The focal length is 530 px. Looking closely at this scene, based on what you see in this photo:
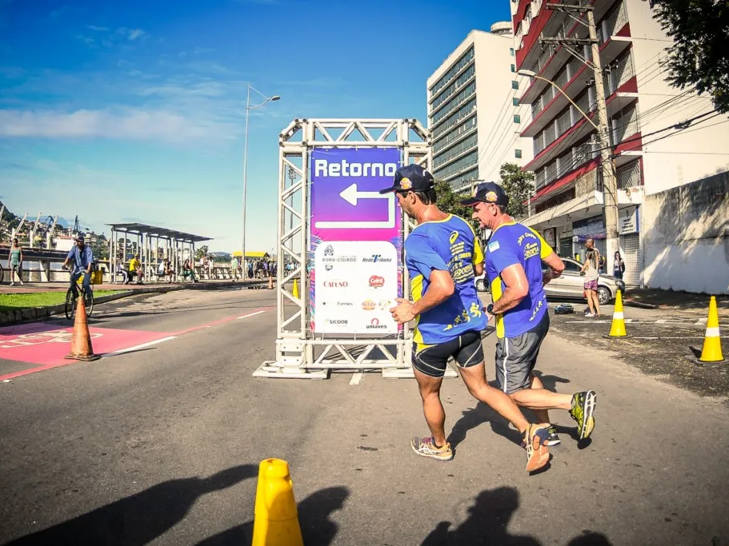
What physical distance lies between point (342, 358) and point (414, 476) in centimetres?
421

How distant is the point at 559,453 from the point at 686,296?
18023mm

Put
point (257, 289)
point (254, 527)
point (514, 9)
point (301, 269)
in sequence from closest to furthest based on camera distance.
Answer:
1. point (254, 527)
2. point (301, 269)
3. point (257, 289)
4. point (514, 9)

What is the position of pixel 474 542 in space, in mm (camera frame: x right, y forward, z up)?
(546, 2632, -1335)

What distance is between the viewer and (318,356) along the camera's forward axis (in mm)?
8135

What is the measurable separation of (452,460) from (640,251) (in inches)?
988

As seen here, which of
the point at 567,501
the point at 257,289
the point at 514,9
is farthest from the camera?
the point at 514,9

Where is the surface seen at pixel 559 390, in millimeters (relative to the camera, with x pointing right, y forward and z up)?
(2197, 5991, -1324)

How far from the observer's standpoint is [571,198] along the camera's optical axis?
39975mm

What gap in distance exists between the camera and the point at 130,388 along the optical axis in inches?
228

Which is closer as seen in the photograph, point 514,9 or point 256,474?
point 256,474

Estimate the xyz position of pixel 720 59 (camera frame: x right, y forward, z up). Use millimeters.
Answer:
(7804, 11698, 4683)

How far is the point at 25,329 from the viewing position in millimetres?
10973

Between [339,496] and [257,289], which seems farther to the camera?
[257,289]

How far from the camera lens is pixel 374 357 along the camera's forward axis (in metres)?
8.19

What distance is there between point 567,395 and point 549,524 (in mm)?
1161

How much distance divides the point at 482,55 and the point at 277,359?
8186 centimetres

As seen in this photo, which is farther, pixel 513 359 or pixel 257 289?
pixel 257 289

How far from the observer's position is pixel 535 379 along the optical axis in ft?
13.4

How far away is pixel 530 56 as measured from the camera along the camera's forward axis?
4766cm

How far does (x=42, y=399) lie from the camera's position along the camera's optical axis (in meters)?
5.24

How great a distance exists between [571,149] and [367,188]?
125ft

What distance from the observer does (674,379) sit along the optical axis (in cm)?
652
